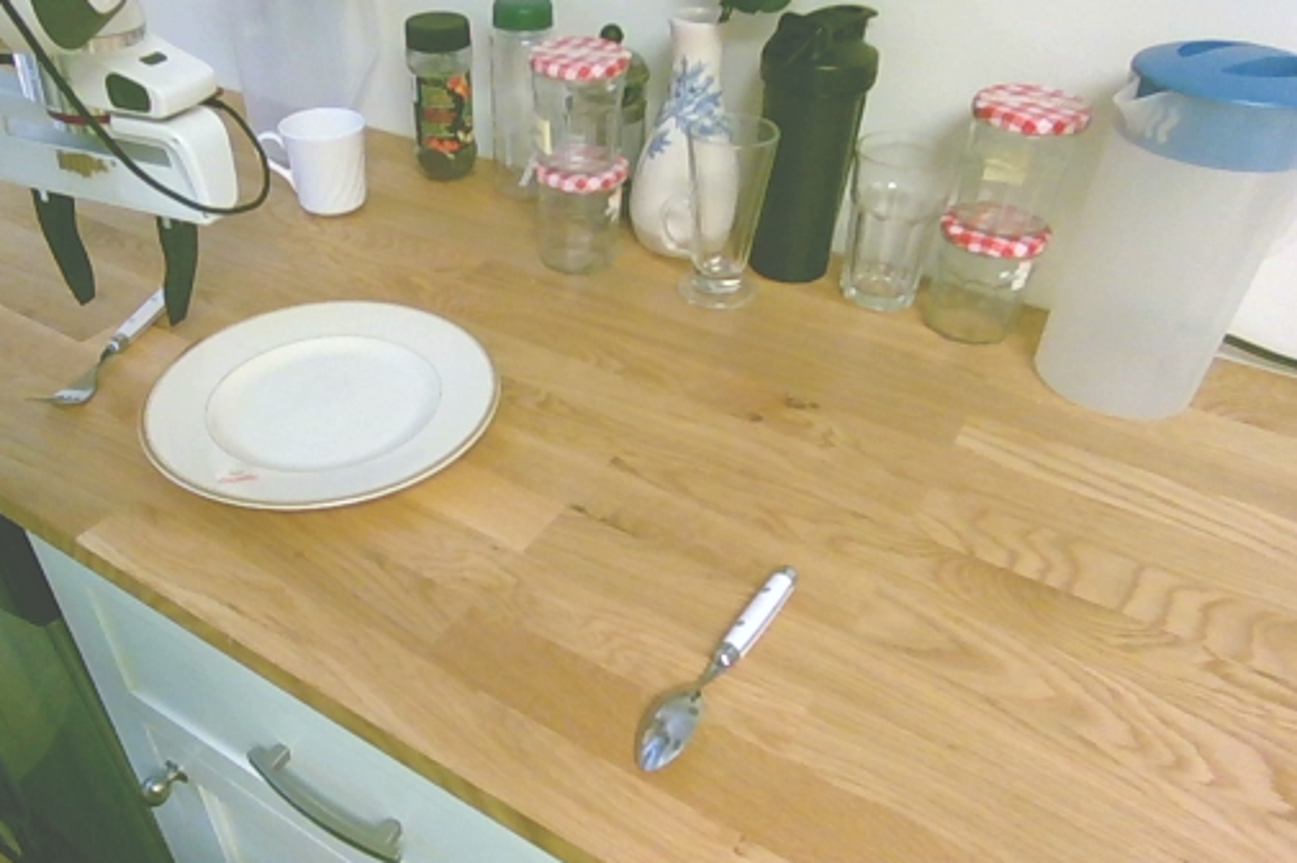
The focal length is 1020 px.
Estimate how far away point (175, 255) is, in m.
0.76
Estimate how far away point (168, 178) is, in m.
0.71
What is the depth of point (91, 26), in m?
0.59
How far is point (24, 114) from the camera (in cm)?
72.7
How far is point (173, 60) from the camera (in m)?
0.70
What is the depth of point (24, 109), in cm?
72.4
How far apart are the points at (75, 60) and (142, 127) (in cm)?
5.5
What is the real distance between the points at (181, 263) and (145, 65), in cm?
14.7
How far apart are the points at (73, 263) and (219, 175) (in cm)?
16.8
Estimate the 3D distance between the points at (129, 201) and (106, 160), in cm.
3.1
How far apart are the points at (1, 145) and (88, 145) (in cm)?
7.9
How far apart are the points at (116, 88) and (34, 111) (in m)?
0.10
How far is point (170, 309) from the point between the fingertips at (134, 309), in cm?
4.8
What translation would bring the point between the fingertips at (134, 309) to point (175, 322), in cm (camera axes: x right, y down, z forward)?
4.1, 1.3, -2.2
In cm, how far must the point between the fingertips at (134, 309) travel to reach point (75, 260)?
5.6
